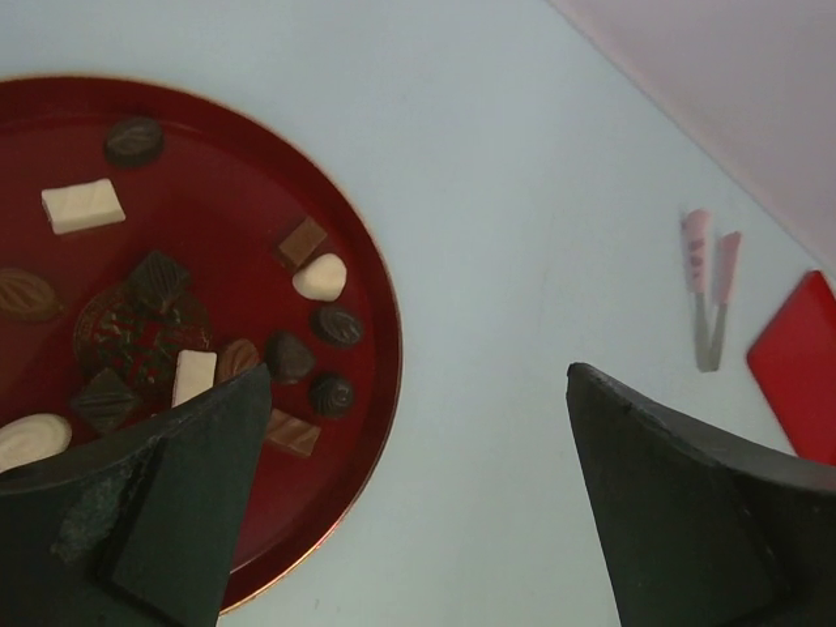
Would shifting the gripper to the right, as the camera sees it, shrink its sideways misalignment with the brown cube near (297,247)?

no

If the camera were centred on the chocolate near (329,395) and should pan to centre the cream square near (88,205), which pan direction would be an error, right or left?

right

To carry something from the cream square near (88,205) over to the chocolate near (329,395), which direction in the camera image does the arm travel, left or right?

right

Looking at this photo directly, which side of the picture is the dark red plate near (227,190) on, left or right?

left

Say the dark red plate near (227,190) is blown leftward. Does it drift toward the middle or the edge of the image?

the edge

